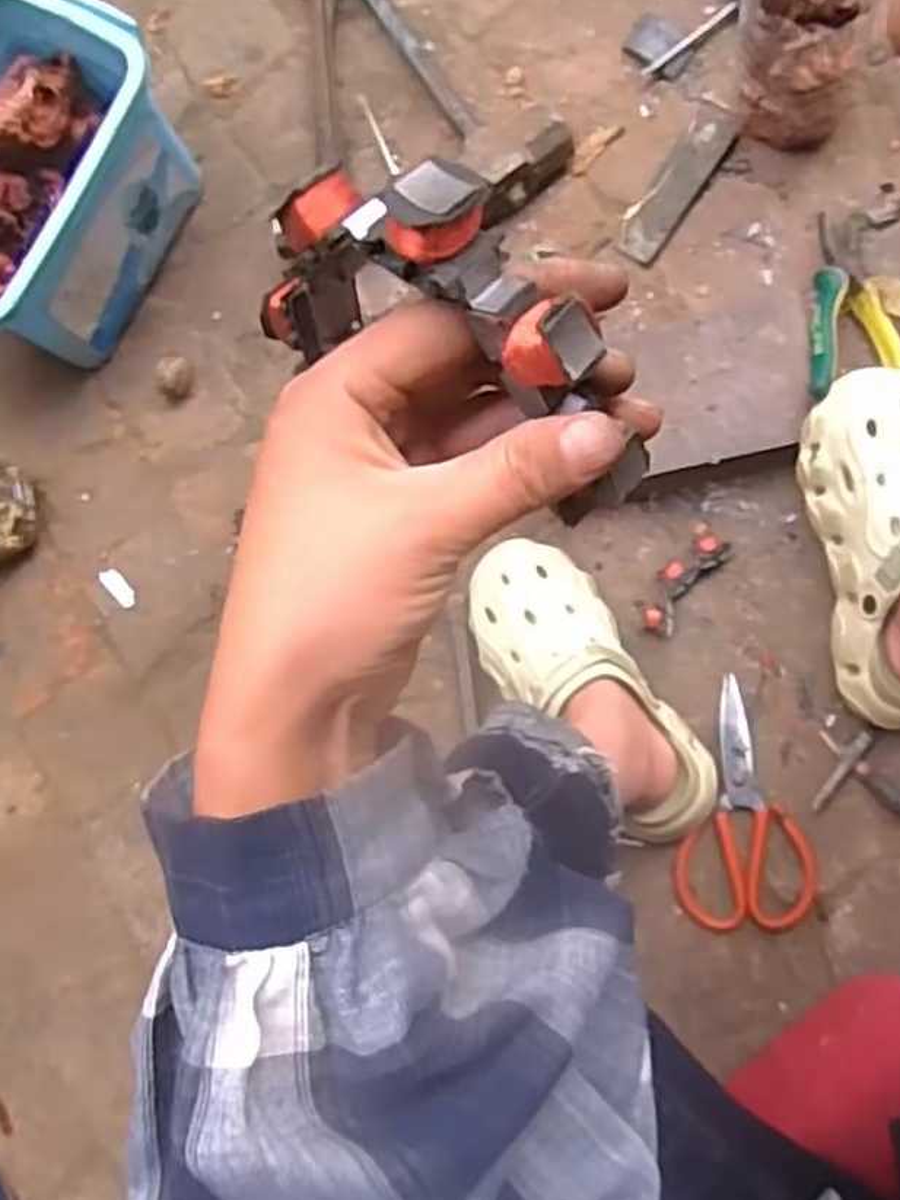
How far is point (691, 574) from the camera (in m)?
0.776
